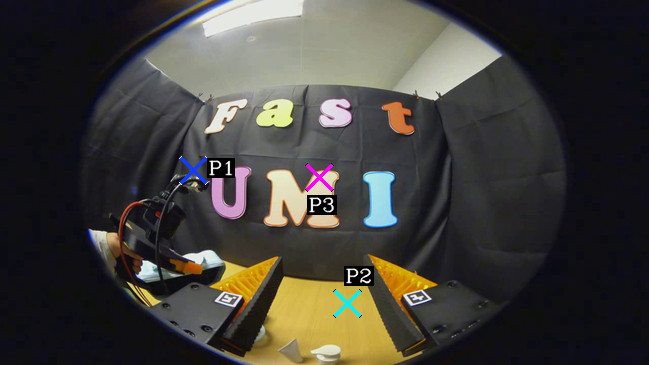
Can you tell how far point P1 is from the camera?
29.6 inches
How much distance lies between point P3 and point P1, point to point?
31.3 inches
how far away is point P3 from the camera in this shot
30.2 inches
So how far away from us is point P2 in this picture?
19.0 inches
